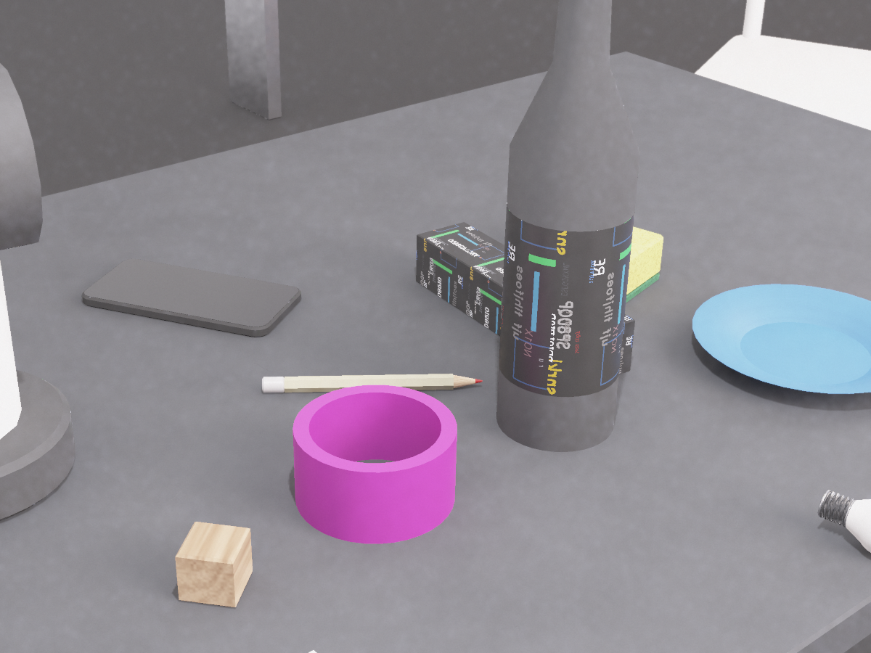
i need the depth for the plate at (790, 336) 98.0 cm
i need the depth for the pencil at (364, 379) 90.2 cm
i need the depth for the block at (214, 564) 69.7 cm
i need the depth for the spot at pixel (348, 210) 117.5 cm
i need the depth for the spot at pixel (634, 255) 101.8 cm
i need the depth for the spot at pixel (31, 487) 77.5 cm
